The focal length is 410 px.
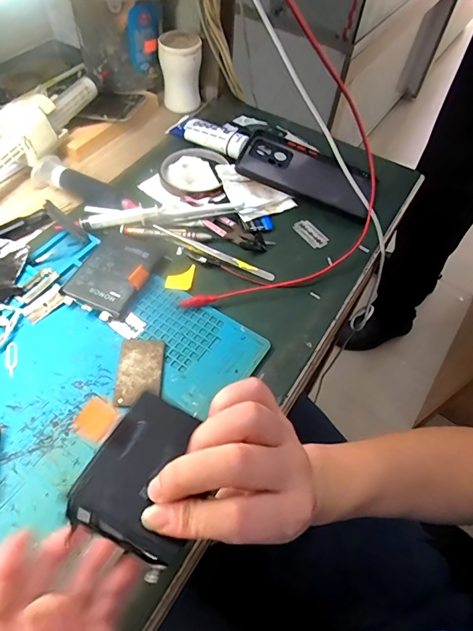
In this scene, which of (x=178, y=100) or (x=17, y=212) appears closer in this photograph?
(x=17, y=212)

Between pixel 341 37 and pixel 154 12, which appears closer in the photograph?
pixel 154 12

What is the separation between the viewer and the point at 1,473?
297mm

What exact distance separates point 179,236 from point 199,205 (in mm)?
52

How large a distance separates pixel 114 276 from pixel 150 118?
0.906ft

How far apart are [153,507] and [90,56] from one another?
1.876ft

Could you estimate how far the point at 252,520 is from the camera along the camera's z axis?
7.76 inches

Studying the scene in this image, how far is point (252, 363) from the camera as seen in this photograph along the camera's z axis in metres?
0.359

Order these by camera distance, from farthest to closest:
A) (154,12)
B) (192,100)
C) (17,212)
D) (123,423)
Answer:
(192,100) → (154,12) → (17,212) → (123,423)

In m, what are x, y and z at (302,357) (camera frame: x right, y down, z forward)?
(0.059, 0.037, 0.367)

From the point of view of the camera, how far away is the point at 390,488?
307 millimetres

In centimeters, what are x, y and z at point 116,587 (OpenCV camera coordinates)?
(-6.8, 15.4, 23.3)

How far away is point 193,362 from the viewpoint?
13.98 inches

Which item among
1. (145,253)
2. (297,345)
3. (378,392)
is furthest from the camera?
(378,392)

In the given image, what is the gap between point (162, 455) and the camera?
0.752ft

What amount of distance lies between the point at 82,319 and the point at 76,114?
289 mm

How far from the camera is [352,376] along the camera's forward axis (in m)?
1.184

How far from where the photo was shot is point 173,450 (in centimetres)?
23.3

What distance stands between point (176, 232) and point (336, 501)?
0.292 m

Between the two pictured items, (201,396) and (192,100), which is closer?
(201,396)

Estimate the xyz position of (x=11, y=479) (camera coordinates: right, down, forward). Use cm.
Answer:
(-16.2, 11.8, 29.5)

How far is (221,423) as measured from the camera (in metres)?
0.217

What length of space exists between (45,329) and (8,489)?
0.439 ft
